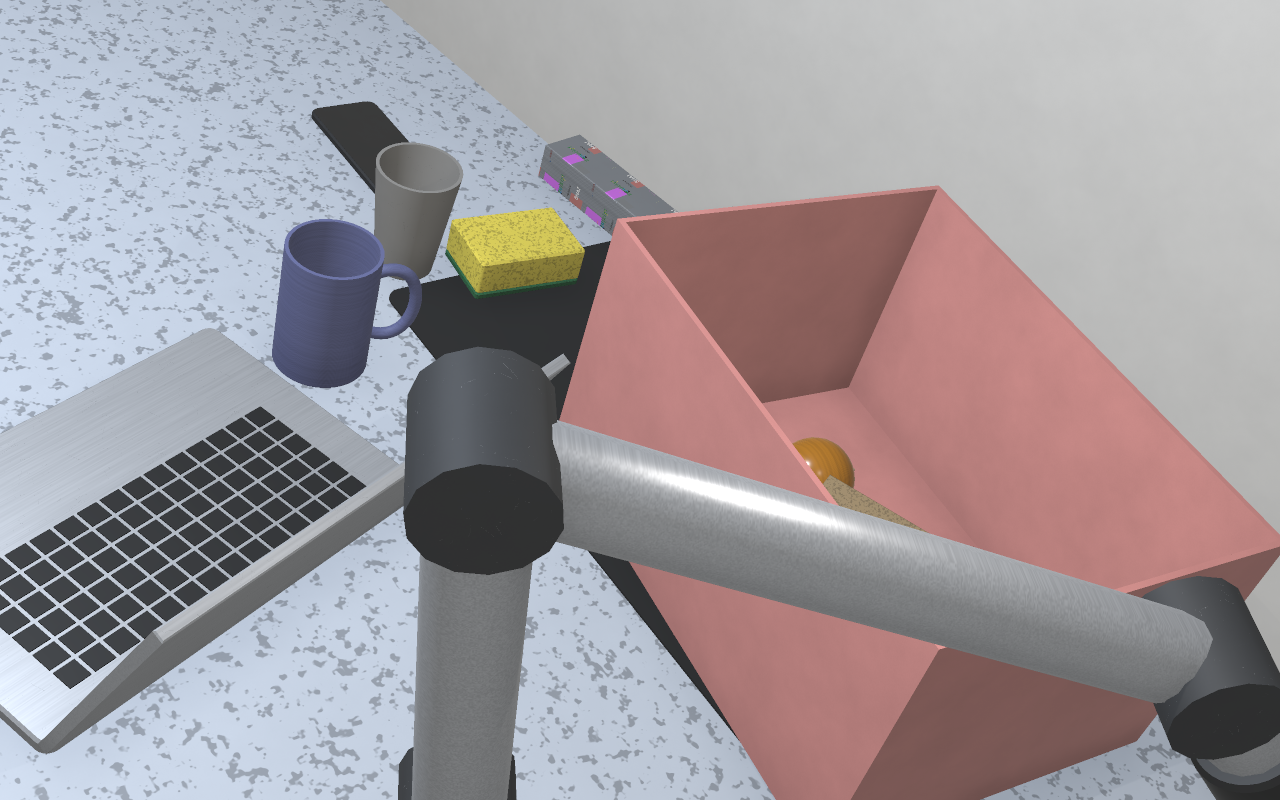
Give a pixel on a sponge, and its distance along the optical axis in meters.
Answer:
(514,252), 1.324 meters

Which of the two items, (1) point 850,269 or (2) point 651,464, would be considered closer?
(2) point 651,464

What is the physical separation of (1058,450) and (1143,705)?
0.196m

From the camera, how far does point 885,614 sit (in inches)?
26.63

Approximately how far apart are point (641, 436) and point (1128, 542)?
1.188 ft

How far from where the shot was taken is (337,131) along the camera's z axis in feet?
4.772

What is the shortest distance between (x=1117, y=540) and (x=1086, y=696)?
0.148 m

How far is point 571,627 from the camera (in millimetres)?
1080

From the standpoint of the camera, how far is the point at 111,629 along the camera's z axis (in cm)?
96.9

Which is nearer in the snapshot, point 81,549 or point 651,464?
point 651,464

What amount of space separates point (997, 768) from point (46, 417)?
71.1 cm

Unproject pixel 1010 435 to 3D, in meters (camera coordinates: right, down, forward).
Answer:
(0.291, 0.028, 1.190)

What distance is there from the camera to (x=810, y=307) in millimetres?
1250

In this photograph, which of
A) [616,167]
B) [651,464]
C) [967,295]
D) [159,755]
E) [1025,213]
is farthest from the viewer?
[1025,213]

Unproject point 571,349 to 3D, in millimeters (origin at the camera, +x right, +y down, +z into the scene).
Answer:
(-59, -44, 1308)

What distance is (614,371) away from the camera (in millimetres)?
1114

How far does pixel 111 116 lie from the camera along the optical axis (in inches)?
55.02

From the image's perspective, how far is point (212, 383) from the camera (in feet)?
3.793

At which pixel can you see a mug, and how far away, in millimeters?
(333, 308), 1147 millimeters
